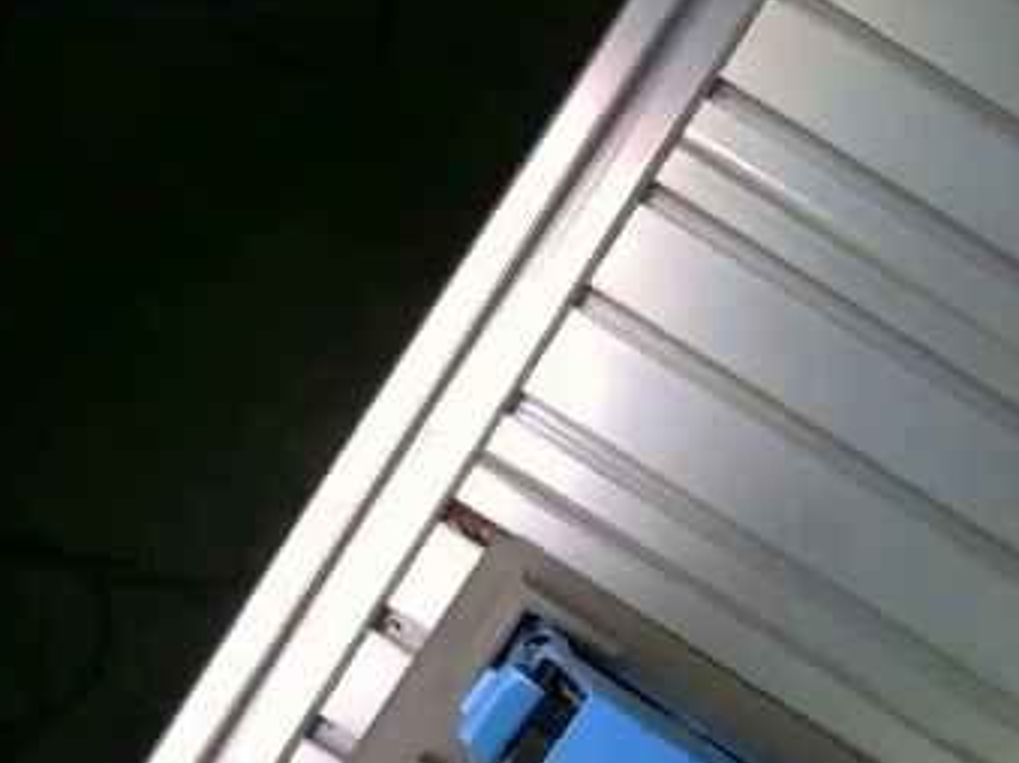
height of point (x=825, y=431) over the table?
~0 mm.
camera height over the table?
~375 mm.
